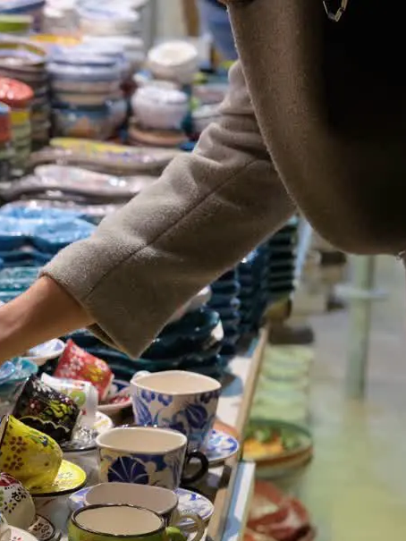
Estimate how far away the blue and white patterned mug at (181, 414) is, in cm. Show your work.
Opposite edges: (129, 388), (221, 388)
Actual span ≈ 8.5 cm
Span in the image = 221 - 129 = 92 px
Focal length ≈ 2600 px
Depth = focal length × actual span / span in the image = 2600 × 8.5 / 92 = 240.2 cm
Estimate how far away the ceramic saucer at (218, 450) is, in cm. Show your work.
Opposite edges: (216, 429), (216, 466)
Actual span ≈ 3.6 cm
Span in the image = 466 - 429 = 37 px
Depth = focal length × actual span / span in the image = 2600 × 3.6 / 37 = 253.0 cm
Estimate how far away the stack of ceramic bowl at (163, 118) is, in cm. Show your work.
Opposite edges: (158, 81), (158, 146)
Actual span ≈ 10.5 cm
Span in the image = 146 - 81 = 65 px
Depth = focal length × actual span / span in the image = 2600 × 10.5 / 65 = 420.0 cm
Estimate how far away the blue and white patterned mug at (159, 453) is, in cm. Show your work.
Opposite edges: (97, 450), (208, 463)
Actual span ≈ 9.7 cm
Span in the image = √((208 - 97)² + (463 - 450)²) = 112 px
Depth = focal length × actual span / span in the image = 2600 × 9.7 / 112 = 225.2 cm
